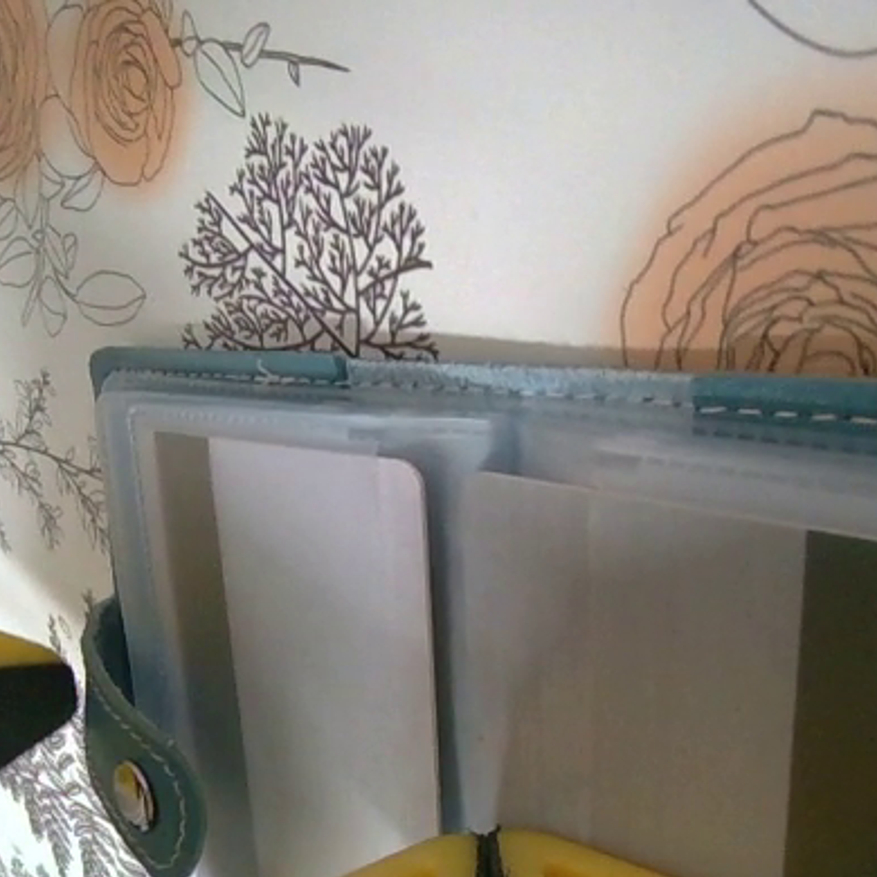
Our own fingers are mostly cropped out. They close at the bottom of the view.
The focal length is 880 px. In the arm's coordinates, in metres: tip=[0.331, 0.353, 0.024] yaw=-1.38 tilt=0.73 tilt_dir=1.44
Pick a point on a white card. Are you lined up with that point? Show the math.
White card: pixel (322, 529)
Spot straight below the gripper: (551, 830)
Error right in the image ≈ -0.022 m
Error up in the image ≈ 0.035 m
Image right, in the arm's axes = (cos(yaw), sin(yaw)) = (cos(-1.38), sin(-1.38)) = (0.190, -0.982)
Image up, in the arm's axes = (-sin(yaw), cos(yaw)) = (0.982, 0.190)
Move = error right × image right + error up × image up = -0.022 × (0.190, -0.982) + 0.035 × (0.982, 0.190) = (0.030, 0.028) m
Goal = tip + move = (0.331, 0.353) + (0.030, 0.028) = (0.361, 0.381) m
Distance to move = √(0.030² + 0.028²) = 0.041 m
Lined up (within 0.02 m)? 0.041 ≥ 0.02, so no
